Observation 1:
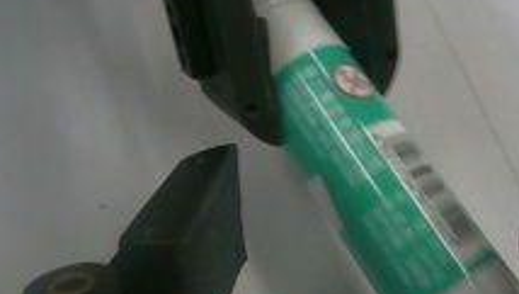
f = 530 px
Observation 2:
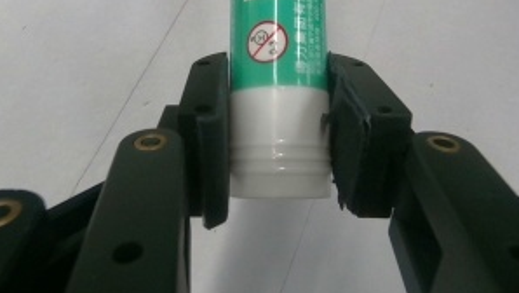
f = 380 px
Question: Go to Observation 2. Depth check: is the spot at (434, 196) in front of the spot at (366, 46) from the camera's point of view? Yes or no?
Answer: Yes

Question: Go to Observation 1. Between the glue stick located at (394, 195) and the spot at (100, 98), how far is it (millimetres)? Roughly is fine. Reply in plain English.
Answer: It's about 103 millimetres.

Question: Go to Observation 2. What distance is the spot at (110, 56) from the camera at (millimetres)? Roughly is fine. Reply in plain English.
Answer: Roughly 171 millimetres.

